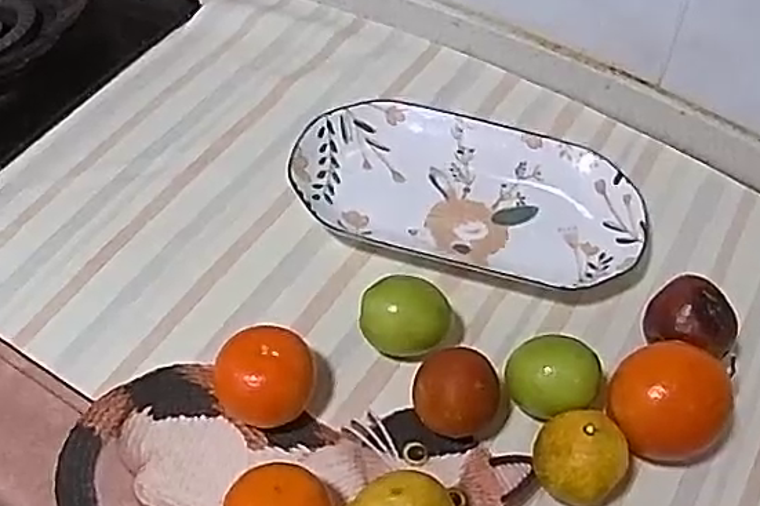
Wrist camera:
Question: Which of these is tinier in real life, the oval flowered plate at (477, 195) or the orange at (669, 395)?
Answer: The orange.

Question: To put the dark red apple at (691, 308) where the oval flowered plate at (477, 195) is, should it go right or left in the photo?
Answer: Left.

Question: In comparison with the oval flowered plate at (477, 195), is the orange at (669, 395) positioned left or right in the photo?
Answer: Right.

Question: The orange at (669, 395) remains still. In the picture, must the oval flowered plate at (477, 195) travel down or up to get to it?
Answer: Down.

